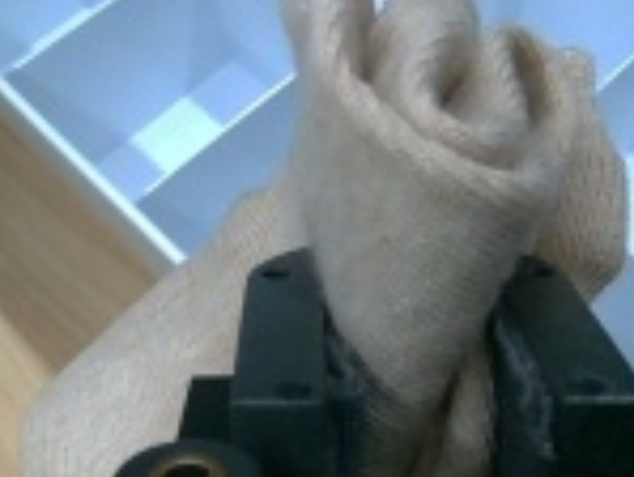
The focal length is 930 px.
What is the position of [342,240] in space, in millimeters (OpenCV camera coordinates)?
(2, 0, 85)

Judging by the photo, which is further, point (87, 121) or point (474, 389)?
point (87, 121)

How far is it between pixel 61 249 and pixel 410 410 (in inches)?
9.10

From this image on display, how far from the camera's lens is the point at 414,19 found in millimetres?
86

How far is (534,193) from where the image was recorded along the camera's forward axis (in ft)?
0.251

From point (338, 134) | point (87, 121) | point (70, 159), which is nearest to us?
point (338, 134)

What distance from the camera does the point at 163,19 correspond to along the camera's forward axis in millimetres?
290

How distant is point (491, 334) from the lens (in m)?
0.089

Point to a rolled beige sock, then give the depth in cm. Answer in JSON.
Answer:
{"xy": [444, 176], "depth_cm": 7.6}

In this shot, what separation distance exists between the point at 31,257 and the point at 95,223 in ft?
0.075

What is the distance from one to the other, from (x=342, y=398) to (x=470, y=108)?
28 mm

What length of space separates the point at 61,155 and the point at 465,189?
170 mm

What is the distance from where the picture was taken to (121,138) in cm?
31.0

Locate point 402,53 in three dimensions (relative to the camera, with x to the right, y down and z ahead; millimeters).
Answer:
(8, -17, 84)

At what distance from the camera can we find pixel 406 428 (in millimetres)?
88

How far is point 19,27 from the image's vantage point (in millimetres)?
330

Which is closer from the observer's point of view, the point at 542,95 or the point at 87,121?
the point at 542,95

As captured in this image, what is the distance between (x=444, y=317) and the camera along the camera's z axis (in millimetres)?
82
